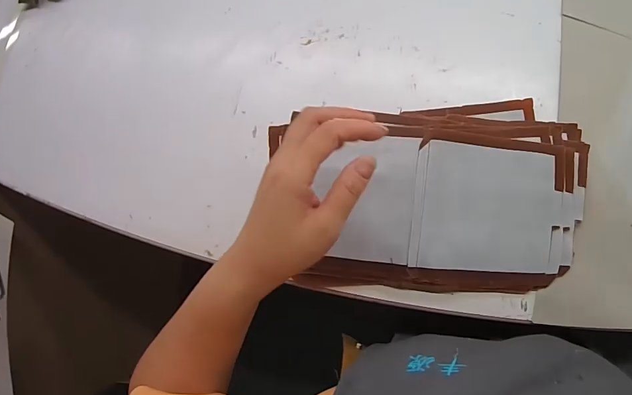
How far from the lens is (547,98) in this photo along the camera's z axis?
0.33m

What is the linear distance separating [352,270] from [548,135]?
0.696 feet

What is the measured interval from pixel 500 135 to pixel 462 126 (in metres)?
0.03

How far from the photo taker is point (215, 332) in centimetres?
27.5

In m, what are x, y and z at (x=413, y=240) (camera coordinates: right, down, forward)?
(0.077, 0.035, 0.321)

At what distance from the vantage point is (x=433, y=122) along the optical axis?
33.0 centimetres

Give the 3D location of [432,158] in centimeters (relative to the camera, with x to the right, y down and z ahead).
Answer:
(9.4, -3.2, 32.1)

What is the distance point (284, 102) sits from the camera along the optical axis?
378mm

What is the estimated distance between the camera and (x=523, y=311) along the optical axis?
31.5 centimetres

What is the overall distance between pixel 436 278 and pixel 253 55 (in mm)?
274

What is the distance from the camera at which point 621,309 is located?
0.30 meters

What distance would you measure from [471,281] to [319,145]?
0.18m

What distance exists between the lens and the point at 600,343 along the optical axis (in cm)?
38.8

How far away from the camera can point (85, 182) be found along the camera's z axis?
414 mm

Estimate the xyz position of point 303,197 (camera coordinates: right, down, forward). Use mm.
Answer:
(-8, 0, 246)

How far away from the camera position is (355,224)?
0.34m
